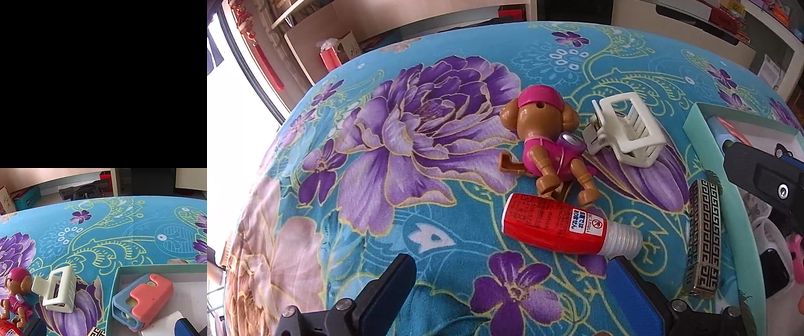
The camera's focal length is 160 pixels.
Q1. Could you estimate how far the blue flowered cloth at (136,220) is from the camera?
a. 0.274 m
b. 0.162 m
c. 0.096 m
A1. a.

Q2. Work out how far the surface at (82,223) is from the camera's viewpoint.
a. 0.072 m
b. 0.145 m
c. 0.292 m
A2. c.

Q3. Tell me the distance between the blue flowered cloth at (136,220) and the shallow box at (201,269).
a. 0.145 m
b. 0.079 m
A3. a.

